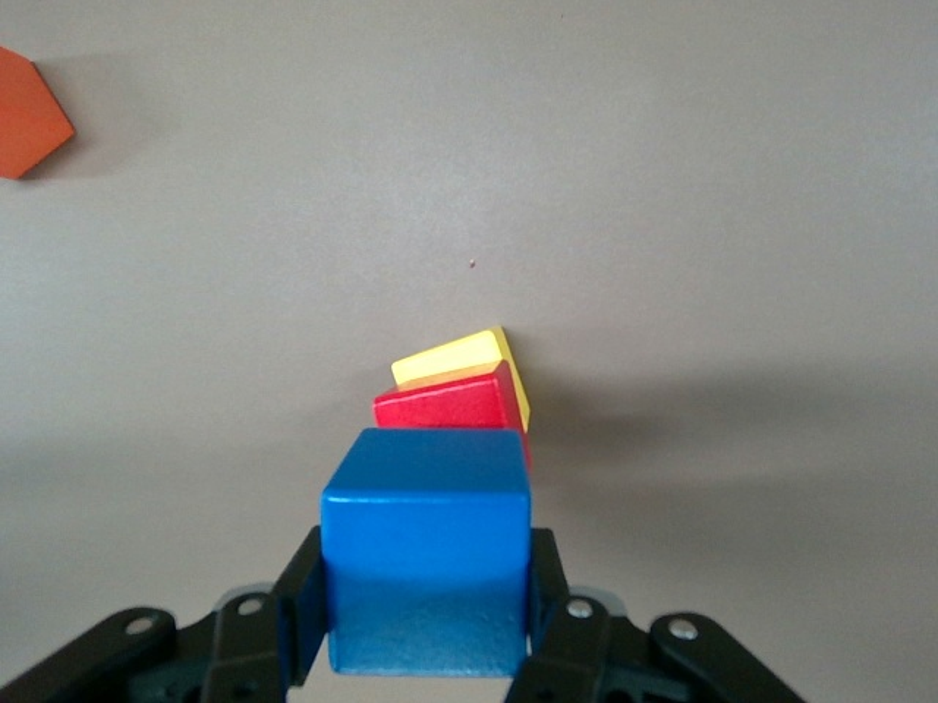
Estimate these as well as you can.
With fingers that open to 9cm, is the blue block located at (425, 506) too wide for the gripper to close around it? Write 1 for yes and 0 for no.
0
Down or up: in the picture, where is the red block located at (474, 396) compared with the blue block located at (425, 506)?
up
Imagine the robot picked up the blue block located at (425, 506) and placed it at the yellow cube located at (484, 347). Would it have moved the object closer to the camera or farther from the camera?
farther
The yellow cube located at (484, 347) needs to end up where the red block located at (474, 396) is; how far left/right, up/down and forward/back should it go by the camera's axes? (Unit: cm) Count left and up and forward as positive.
0.5, -1.8, -4.3
